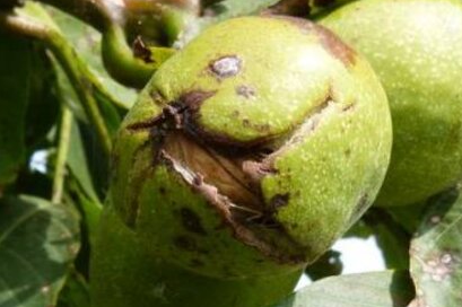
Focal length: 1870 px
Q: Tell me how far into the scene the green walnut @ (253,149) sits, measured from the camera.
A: Depth: 11.0 in.
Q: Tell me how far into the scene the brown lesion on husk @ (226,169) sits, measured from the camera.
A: Depth: 11.0 in.
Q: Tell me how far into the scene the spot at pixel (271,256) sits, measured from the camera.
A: Depth: 11.2 in.
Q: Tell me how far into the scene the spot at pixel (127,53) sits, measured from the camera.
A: Depth: 13.1 in.
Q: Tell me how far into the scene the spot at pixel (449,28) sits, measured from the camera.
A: Depth: 12.8 in.
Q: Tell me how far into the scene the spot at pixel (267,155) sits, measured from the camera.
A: Depth: 11.0 in.
